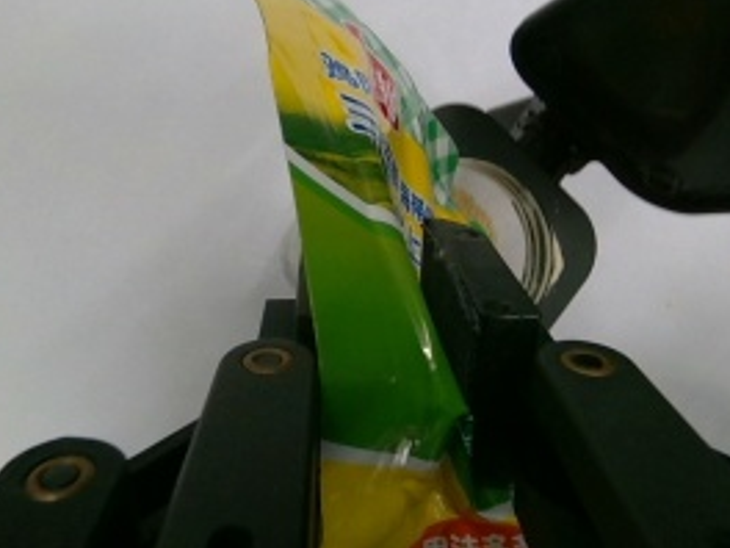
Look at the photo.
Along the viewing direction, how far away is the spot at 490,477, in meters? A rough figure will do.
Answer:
0.09 meters
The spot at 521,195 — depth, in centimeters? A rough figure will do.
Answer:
19 centimeters
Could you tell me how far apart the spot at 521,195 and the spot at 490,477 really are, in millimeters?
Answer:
119 millimeters
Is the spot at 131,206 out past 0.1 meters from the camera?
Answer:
yes
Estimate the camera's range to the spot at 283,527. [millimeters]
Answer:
52 millimeters
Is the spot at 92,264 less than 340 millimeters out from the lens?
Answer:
yes
